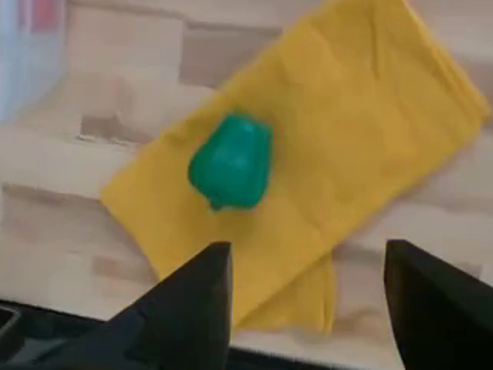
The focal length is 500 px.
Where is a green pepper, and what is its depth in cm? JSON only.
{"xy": [229, 161], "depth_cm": 28.1}
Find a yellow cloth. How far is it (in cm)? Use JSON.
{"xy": [383, 114], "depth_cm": 30.0}
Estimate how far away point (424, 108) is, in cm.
29.8
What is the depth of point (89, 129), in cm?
33.6
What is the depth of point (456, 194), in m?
0.32
